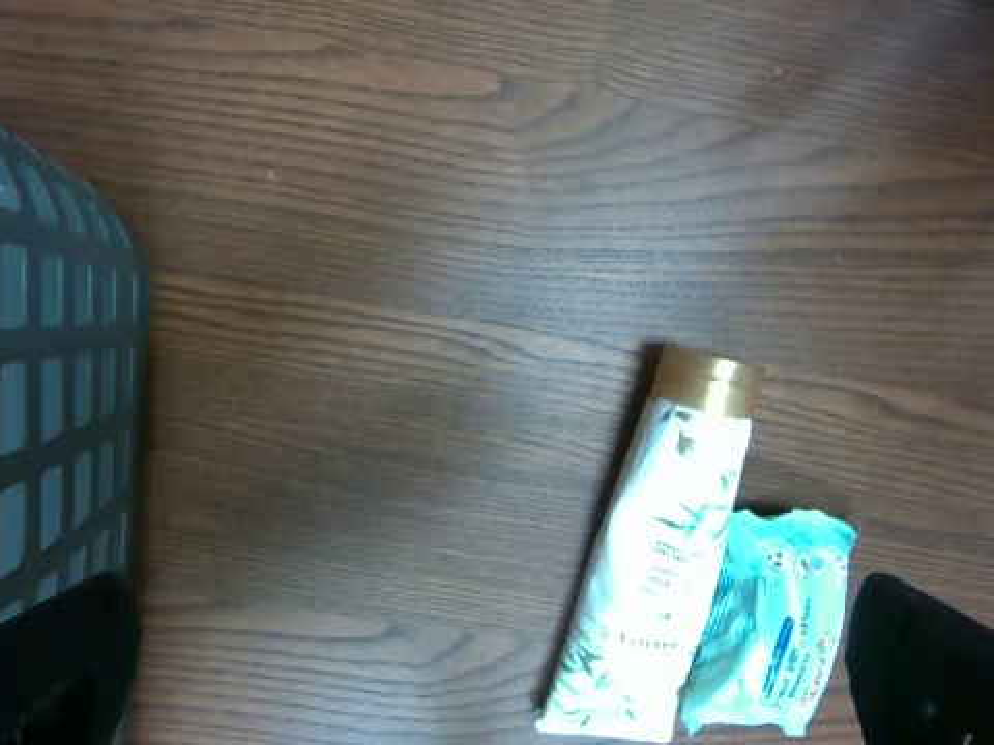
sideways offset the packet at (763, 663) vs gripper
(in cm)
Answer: 14 right
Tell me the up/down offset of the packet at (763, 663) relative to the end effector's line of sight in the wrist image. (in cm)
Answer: 20 down
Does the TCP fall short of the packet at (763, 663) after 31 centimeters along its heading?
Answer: no
